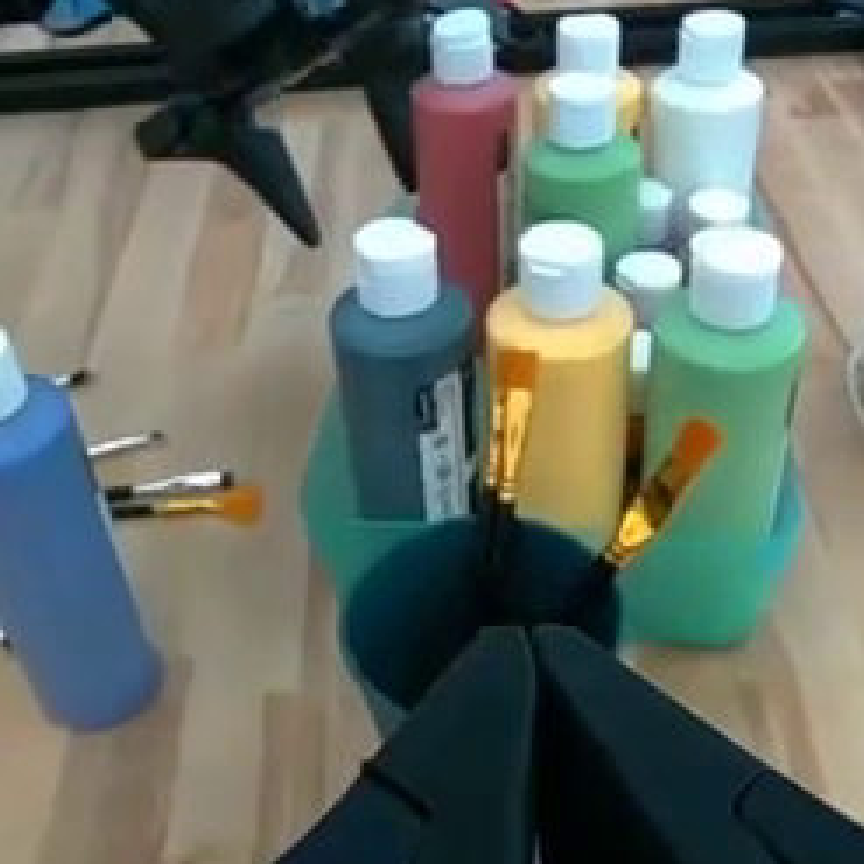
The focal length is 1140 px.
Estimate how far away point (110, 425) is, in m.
0.573
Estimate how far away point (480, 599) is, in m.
0.357
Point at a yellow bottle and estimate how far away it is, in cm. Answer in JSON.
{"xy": [561, 320], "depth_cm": 36.8}
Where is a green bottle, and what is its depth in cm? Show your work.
Location: (582, 162)
Edge pixels: (522, 166), (641, 173)
Span in pixels = √((641 - 522)² + (173 - 166)²) = 119 px
Physical span ≈ 4.9 cm
Depth = focal length · physical span / span in pixels = 1140 · 4.9 / 119 = 46.9 cm
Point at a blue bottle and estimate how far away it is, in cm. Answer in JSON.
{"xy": [1, 435], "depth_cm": 34.6}
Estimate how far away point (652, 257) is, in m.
0.470
